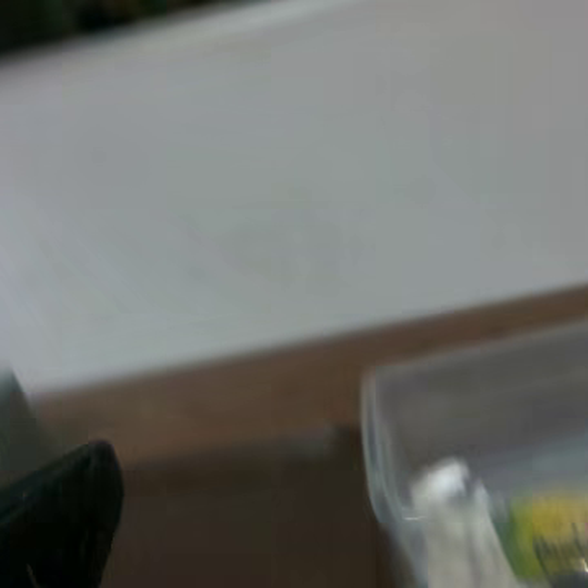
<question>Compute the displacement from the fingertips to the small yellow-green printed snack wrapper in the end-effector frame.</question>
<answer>right by 112 mm, down by 173 mm, forward by 140 mm</answer>
